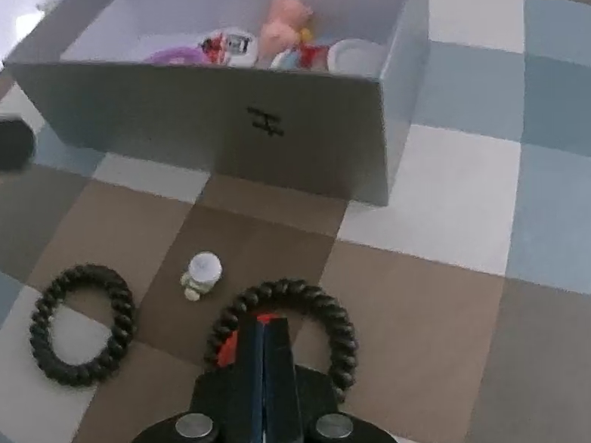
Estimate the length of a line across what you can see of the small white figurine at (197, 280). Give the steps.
Actual size ≈ 2.0 cm
Opposite edges: (186, 298), (215, 255)
Size in the image = √((215 − 186)² + (298 − 255)²) = 52 px
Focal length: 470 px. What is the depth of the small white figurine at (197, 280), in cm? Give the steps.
Distance from the camera = focal length × actual size ÷ size in the image = 470 × 2.0 ÷ 52 = 18.1 cm
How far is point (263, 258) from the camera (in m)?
0.176
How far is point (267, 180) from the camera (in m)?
0.190
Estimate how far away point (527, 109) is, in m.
0.182
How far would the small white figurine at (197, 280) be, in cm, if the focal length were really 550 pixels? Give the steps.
Distance from the camera = focal length × actual size ÷ size in the image = 550 × 2.0 ÷ 52 = 21.2 cm
